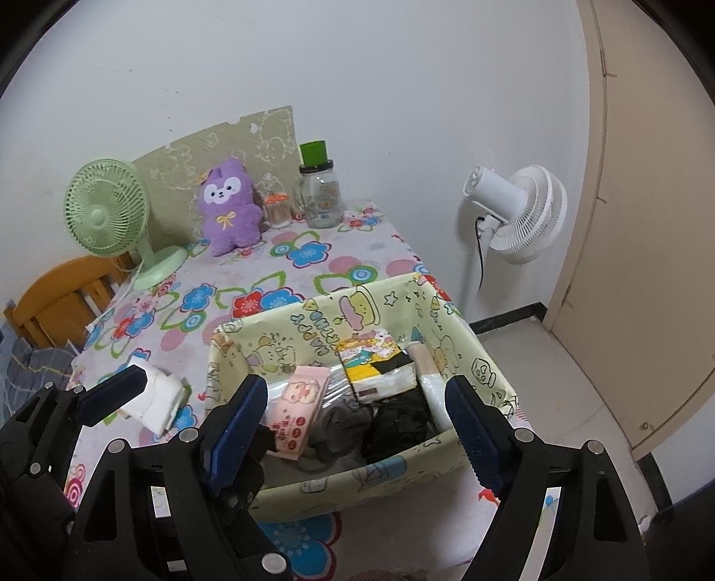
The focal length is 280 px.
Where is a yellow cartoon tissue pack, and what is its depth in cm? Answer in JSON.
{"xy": [378, 370], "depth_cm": 20.3}
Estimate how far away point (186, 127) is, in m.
0.466
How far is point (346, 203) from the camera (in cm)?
69.0
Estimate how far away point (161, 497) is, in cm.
17.9
